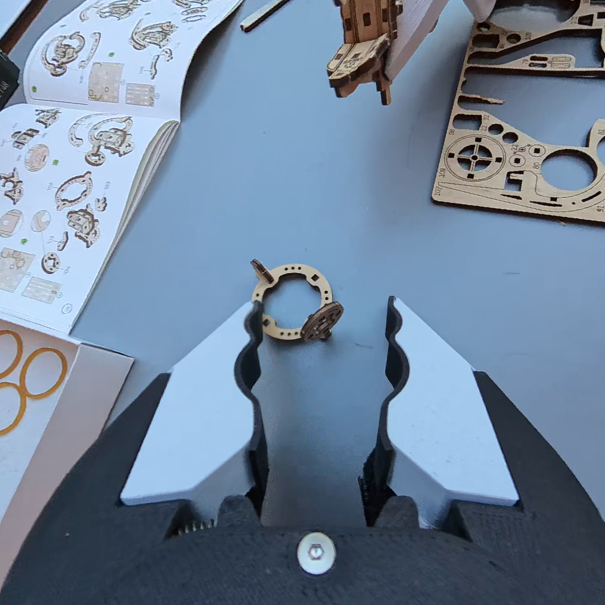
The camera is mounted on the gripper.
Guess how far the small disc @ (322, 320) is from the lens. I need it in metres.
0.133 m

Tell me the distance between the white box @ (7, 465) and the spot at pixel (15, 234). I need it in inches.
5.6 in

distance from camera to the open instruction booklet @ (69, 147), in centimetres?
23.2 cm

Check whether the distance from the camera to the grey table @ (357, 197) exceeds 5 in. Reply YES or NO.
YES

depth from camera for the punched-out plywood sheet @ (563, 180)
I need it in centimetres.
15.6 cm

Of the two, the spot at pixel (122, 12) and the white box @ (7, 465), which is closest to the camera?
the white box @ (7, 465)

